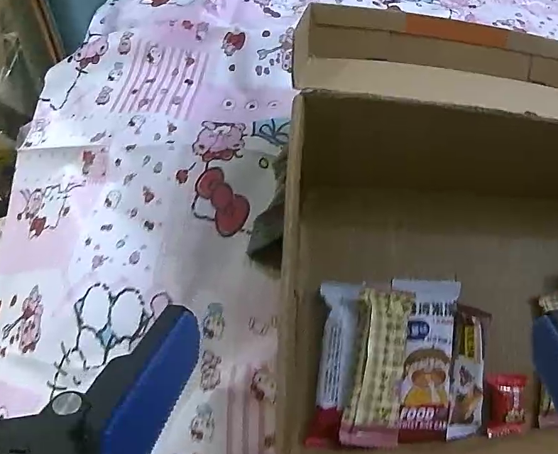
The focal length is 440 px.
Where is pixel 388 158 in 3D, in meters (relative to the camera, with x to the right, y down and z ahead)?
(0.065, -0.041, 0.253)

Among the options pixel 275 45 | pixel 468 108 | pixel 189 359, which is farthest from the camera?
pixel 275 45

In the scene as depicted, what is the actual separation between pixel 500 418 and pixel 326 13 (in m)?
0.340

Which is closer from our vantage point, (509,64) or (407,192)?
(407,192)

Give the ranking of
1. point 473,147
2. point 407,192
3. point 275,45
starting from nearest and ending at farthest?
point 473,147 < point 407,192 < point 275,45

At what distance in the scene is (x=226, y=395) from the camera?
0.259 meters

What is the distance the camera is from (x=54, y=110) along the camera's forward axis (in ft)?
1.309

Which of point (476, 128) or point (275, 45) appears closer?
point (476, 128)

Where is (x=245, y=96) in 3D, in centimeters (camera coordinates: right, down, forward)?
(-3.5, -12.7, 42.1)

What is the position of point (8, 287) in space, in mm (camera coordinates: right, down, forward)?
(-230, 54, 314)

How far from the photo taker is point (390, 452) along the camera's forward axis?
21.4 centimetres

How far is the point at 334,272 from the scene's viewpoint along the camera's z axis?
0.278m

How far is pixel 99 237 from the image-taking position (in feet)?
1.047

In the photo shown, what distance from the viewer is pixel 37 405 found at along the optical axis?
0.251 meters

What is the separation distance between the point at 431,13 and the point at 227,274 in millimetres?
445

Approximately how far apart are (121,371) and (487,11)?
63.9 centimetres

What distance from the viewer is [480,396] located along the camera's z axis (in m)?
0.235

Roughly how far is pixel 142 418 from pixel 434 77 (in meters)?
0.253

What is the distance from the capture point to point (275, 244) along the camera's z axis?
0.303m

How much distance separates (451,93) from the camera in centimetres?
21.8

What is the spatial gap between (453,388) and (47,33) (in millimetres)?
491

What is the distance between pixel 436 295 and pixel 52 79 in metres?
0.421

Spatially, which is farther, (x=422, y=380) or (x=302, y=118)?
(x=422, y=380)
